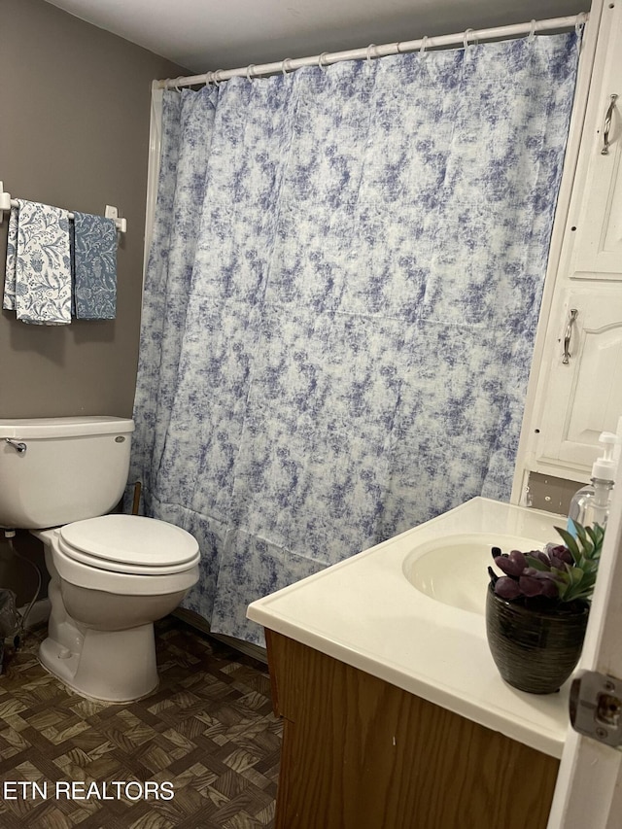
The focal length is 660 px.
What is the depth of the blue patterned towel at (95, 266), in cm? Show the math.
Endpoints: (95, 215), (95, 320)
Real size: about 37.9 cm
Size in pixels = 320 - 215 = 105 px
Distance from the camera = focal length * real size / size in pixels = 660 * 37.9 / 105 = 238.2 cm
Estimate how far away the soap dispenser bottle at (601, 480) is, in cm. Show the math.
Endpoints: (604, 432), (585, 526)
Real size: about 15.6 cm
Size in pixels = sqrt((604 - 585)^2 + (526 - 432)^2) = 96 px
Distance from the camera = focal length * real size / size in pixels = 660 * 15.6 / 96 = 107.2 cm
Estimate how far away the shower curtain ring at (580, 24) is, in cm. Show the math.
Endpoints: (585, 13), (579, 38)
Real size: about 6.6 cm
Size in pixels = sqrt((585 - 579)^2 + (38 - 13)^2) = 26 px
Distance from the camera = focal length * real size / size in pixels = 660 * 6.6 / 26 = 167.5 cm
